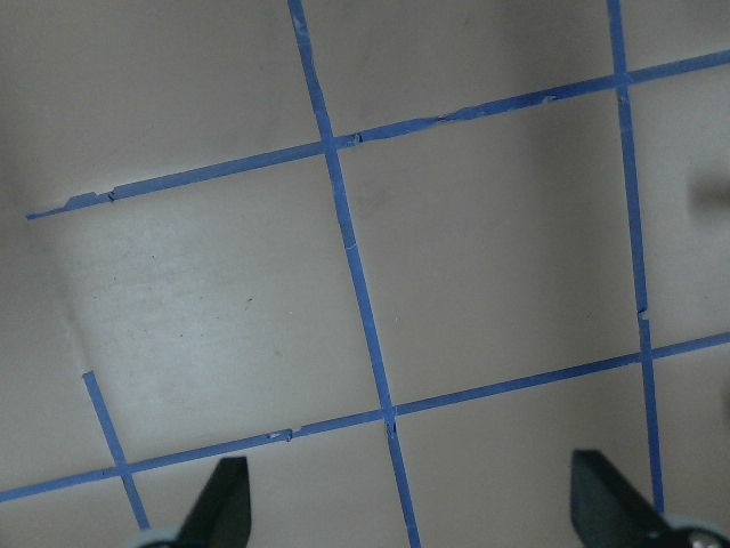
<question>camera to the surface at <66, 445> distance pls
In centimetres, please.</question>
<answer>The surface at <66, 445> has a depth from the camera of 47 cm.</answer>
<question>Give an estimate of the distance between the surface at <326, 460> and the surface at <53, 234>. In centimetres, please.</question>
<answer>A straight line from the surface at <326, 460> to the surface at <53, 234> would be 31 cm long.</answer>
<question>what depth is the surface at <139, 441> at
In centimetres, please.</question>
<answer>The surface at <139, 441> has a depth from the camera of 47 cm.</answer>
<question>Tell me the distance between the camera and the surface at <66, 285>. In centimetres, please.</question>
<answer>From the viewpoint of this photo, the surface at <66, 285> is 44 cm away.</answer>
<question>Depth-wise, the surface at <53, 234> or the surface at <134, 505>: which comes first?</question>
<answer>In this photo, of the surface at <53, 234> and the surface at <134, 505>, the one closer to the camera is the surface at <53, 234>.</answer>
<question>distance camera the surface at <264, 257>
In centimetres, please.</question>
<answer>The distance from the camera to the surface at <264, 257> is 44 cm.</answer>
